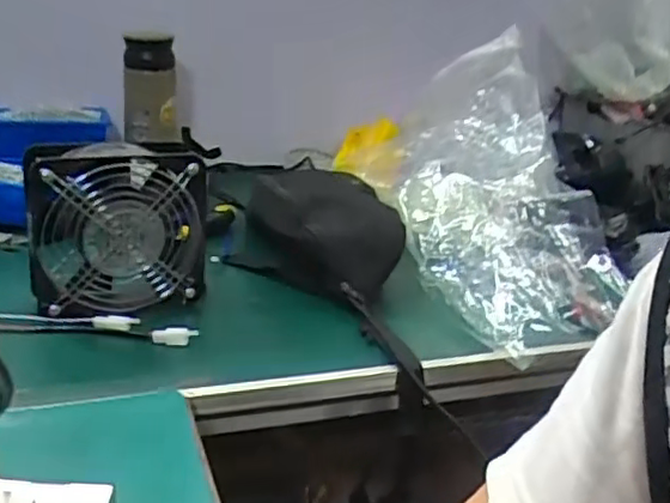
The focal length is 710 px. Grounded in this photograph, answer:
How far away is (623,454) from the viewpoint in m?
0.252

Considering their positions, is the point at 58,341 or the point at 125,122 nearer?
the point at 58,341

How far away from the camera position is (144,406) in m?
0.501

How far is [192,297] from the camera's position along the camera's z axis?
684 millimetres

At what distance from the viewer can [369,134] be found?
983mm

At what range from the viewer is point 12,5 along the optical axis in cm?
84.6

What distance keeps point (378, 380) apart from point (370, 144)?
1.447 feet

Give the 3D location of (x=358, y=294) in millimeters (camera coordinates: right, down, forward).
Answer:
(23, 42, 700)

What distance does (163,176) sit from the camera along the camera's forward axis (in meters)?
0.622

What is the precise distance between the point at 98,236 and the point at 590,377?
1.535ft

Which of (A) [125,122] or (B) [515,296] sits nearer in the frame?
(B) [515,296]

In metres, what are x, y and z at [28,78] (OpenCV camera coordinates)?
(-0.452, -0.255, 1.046)

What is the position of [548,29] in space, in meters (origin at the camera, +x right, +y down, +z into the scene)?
(0.316, -0.329, 1.051)

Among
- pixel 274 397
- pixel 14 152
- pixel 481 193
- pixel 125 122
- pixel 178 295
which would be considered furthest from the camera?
pixel 125 122

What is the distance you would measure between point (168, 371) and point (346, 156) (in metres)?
0.454

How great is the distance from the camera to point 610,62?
3.500 ft

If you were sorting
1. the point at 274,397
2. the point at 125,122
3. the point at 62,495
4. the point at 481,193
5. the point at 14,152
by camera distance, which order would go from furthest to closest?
1. the point at 125,122
2. the point at 14,152
3. the point at 481,193
4. the point at 274,397
5. the point at 62,495

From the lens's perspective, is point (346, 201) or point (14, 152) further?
point (14, 152)

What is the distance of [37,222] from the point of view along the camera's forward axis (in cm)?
62.2

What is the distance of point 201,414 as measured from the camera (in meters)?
0.561

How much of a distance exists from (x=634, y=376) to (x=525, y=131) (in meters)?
0.646

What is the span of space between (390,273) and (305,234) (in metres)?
0.096

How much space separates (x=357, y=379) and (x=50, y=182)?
0.303 meters
